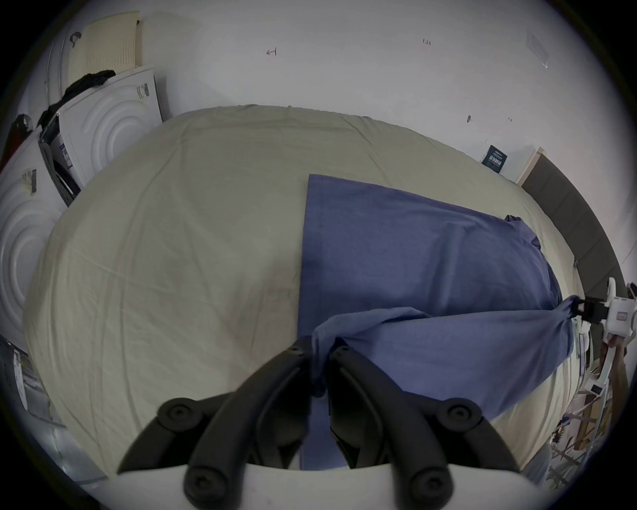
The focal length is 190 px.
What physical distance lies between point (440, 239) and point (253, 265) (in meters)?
0.24

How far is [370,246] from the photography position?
0.664 feet

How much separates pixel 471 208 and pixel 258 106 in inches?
31.99

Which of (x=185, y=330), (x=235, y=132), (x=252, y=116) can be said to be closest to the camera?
(x=185, y=330)

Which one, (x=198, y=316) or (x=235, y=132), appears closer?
(x=198, y=316)

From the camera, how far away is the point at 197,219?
204 millimetres

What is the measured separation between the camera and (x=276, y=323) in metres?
0.15

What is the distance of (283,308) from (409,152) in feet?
1.67

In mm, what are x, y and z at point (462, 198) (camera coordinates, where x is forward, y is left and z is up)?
(332, -324, 128)

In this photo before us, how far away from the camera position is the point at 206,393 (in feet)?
0.35

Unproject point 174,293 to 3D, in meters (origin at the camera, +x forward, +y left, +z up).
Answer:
(0.151, 0.145, -0.038)

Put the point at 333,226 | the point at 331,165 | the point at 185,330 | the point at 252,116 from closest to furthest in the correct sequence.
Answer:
1. the point at 185,330
2. the point at 333,226
3. the point at 331,165
4. the point at 252,116

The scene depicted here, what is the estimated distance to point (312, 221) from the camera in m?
0.22

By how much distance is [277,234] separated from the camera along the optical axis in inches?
8.11

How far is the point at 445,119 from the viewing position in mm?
633

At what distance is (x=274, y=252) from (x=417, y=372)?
0.19 meters

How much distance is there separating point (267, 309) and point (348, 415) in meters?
0.11

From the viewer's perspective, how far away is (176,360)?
0.384ft

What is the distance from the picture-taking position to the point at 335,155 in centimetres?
33.6

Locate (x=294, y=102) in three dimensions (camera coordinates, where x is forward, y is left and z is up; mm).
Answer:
(680, 114, 711)

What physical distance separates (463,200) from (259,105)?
2.656 ft

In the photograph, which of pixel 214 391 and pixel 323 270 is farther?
pixel 323 270

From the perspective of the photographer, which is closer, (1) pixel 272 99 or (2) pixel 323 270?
(2) pixel 323 270
